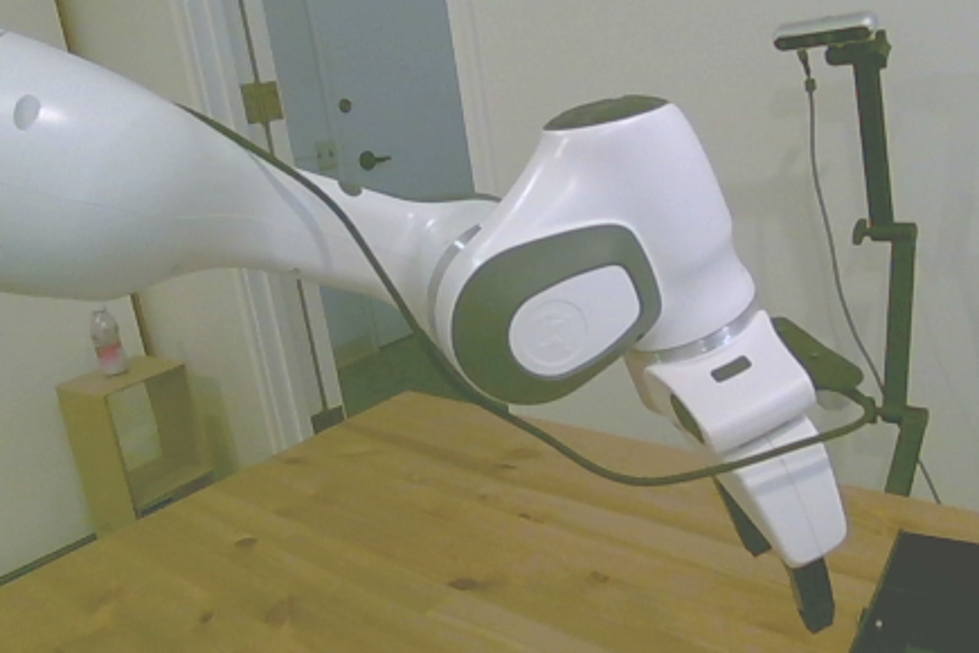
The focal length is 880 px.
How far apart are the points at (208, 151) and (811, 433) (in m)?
0.329
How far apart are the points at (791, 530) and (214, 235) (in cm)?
33.1
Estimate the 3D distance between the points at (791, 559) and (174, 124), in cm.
37.0
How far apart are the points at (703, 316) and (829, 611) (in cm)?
21.5
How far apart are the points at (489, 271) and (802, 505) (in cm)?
20.1
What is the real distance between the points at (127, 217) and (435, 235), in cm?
18.2
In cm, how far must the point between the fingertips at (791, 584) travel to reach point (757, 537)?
4.2
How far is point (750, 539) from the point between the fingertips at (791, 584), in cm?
4.3
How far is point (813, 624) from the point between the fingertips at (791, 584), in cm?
5.1
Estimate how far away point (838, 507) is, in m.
0.461
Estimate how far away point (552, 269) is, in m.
0.427
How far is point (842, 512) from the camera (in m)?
0.462
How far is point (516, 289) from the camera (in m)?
0.425
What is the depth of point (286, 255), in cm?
49.8
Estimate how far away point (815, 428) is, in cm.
45.8
